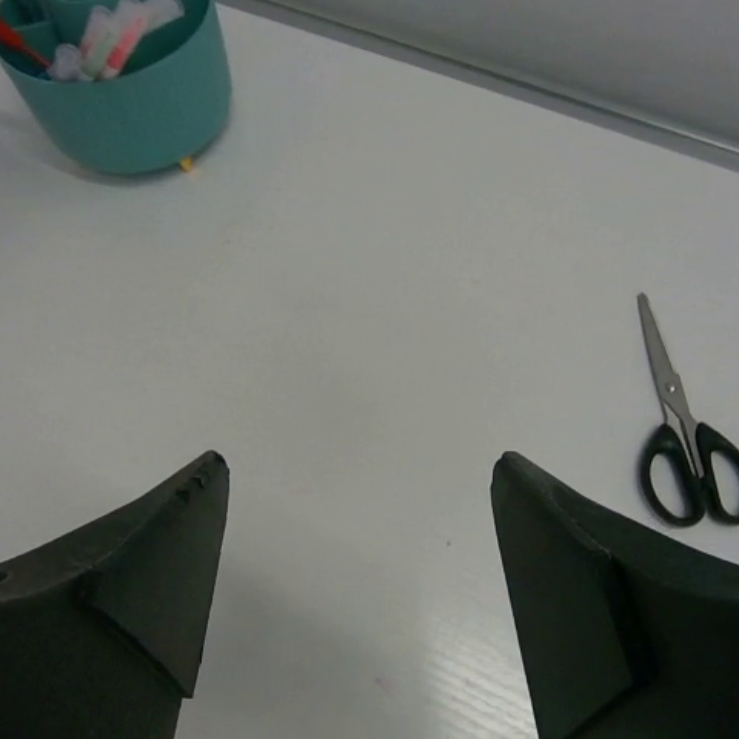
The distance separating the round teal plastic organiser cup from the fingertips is 34 cm.
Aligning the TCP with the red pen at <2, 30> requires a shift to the left.
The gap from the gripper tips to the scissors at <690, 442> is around 28 cm.
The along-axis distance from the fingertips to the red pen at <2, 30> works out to 34 cm.
